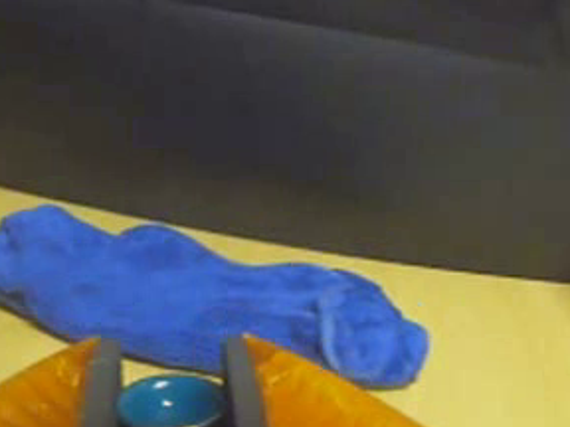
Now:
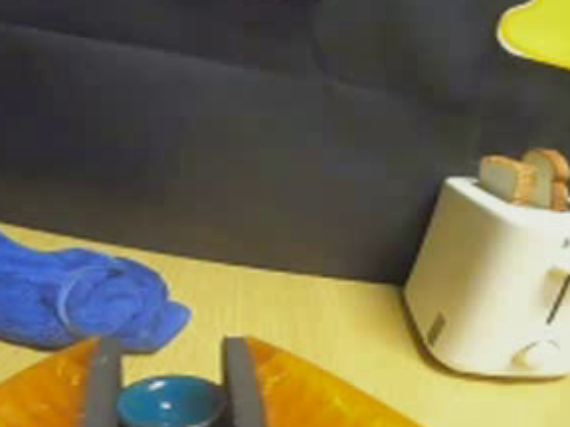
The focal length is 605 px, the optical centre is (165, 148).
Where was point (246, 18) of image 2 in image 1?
[486, 4]
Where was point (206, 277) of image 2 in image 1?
[428, 288]
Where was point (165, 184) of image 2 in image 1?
[395, 188]
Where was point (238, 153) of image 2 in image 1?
[474, 153]
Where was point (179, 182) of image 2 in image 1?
[410, 186]
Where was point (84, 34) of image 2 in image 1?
[312, 21]
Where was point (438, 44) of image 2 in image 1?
out of view
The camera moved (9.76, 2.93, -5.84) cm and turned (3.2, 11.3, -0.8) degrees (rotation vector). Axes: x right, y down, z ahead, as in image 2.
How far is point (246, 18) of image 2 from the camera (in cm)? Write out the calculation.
Same point in image 1: (486, 4)
Lens distortion: too large to triangulate
Depth by eye ≈ 50.7 cm
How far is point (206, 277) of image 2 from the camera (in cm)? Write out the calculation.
Same point in image 1: (428, 288)
Lens distortion: too large to triangulate
Depth by eye ≈ 54.6 cm
